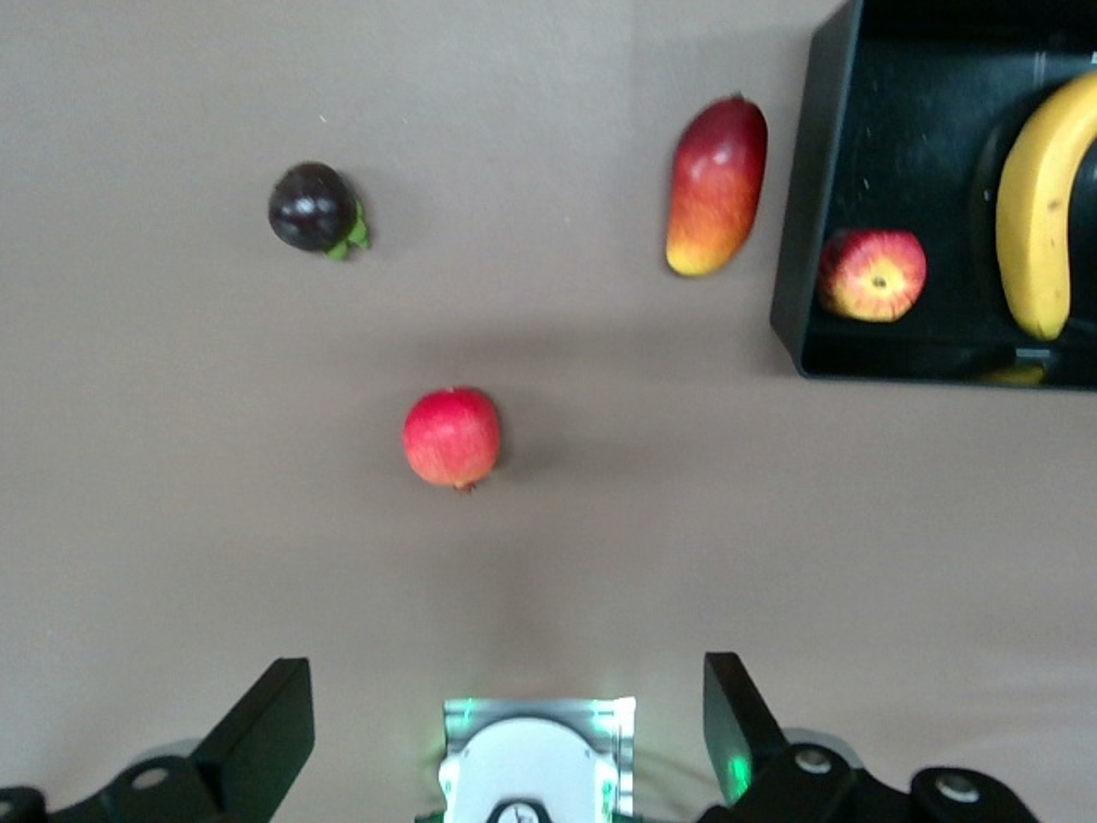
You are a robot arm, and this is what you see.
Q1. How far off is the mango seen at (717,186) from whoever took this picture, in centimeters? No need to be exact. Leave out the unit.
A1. 44

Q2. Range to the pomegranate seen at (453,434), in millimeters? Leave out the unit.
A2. 502

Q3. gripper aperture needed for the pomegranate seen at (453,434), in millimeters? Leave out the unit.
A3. 77

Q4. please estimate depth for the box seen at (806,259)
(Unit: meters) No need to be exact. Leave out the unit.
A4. 0.43

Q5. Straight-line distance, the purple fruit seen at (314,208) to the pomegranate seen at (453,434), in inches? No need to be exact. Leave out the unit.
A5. 7

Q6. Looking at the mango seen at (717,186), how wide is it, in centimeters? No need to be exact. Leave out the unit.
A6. 6

